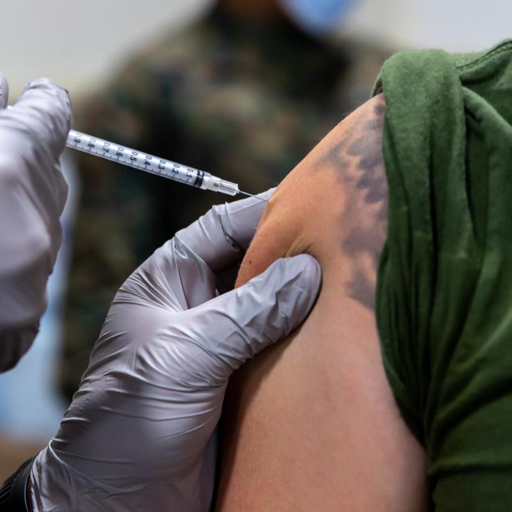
the syringe grasp width (millimeters) = 7
camera range to the syringe (millimeters) = 483
